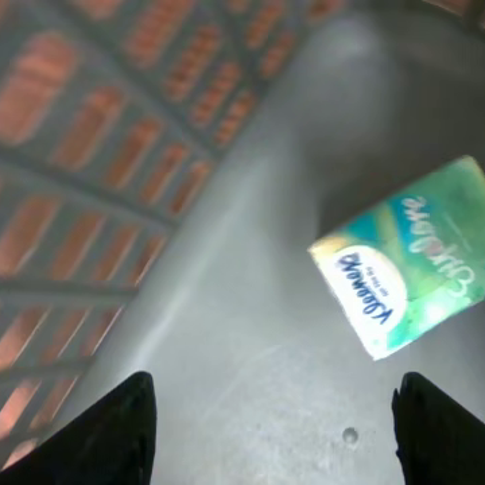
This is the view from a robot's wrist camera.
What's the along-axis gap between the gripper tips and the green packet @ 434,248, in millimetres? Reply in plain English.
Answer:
Moving straight along its axis, the tool tip reaches the level of the green packet @ 434,248 after 76 mm.
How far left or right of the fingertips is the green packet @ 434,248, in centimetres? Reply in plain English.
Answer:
Seen from the wrist camera, the green packet @ 434,248 is offset from the fingertips by 6.2 cm to the right.
